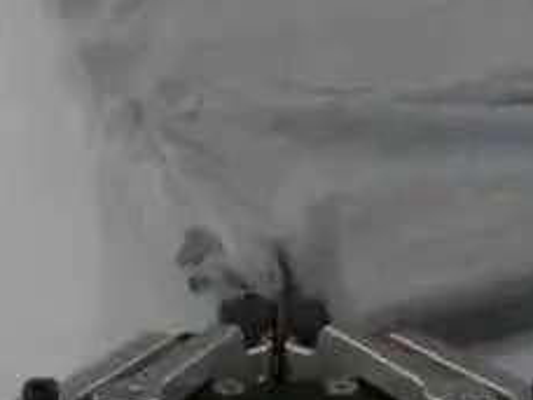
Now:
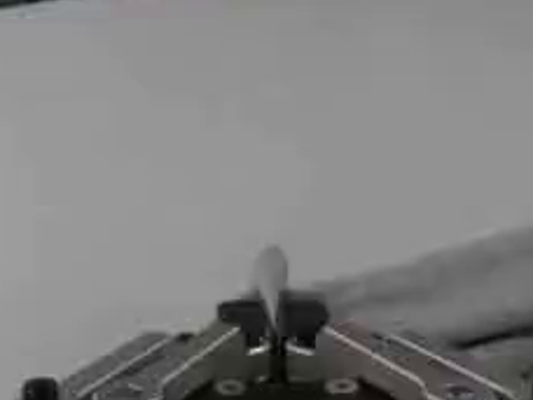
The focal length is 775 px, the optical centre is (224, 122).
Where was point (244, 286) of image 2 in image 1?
[118, 41]
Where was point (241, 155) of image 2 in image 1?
out of view
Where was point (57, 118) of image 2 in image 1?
out of view
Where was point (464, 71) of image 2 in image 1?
out of view
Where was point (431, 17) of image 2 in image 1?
out of view
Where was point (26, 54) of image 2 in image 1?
out of view
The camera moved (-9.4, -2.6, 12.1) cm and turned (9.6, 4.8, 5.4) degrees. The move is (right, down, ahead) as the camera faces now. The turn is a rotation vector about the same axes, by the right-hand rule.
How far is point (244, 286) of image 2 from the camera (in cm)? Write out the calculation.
Same point in image 1: (118, 41)
Lens distortion: small
Corrected for the turn = (118, 41) rotated by (-9.6, -4.8, -5.4) degrees = (50, 184)
Parallax in x = 50 - 244 = -194 px
Pixels from centre = 50 - 224 = -174 px
Depth = (focal length · move right - pixels from centre · move ahead) / parallax = (775 · (-9.4) - (-174) · 12.1) / (-194) = (-7285 - (-2105.4)) / (-194) = -5179.6 / (-194) = 26.7 cm
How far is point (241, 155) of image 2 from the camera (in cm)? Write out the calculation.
Same point in image 1: out of view, so can't triangulate
Depth ≈ 34.4 cm
